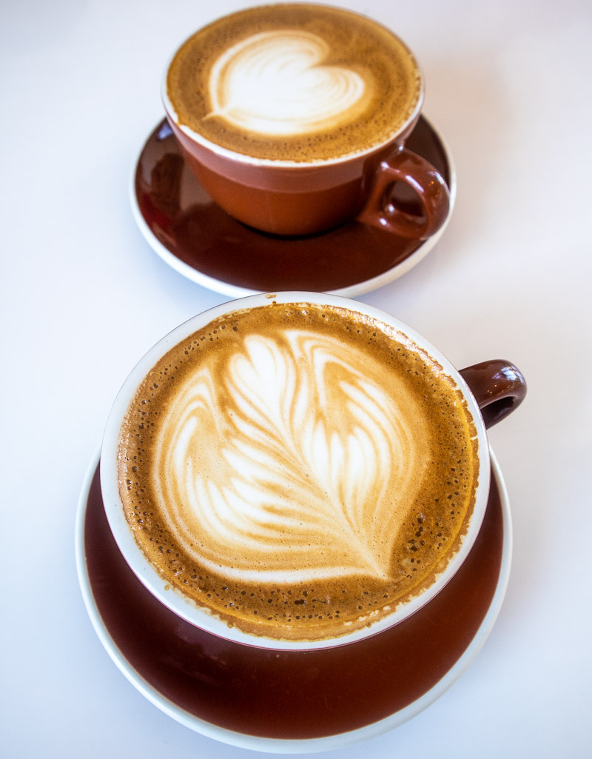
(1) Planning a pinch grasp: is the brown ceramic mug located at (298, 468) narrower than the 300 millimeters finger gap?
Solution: Yes
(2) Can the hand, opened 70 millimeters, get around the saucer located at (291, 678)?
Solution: No
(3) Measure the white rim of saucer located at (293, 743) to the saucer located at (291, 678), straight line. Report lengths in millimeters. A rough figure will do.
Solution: 21 millimeters
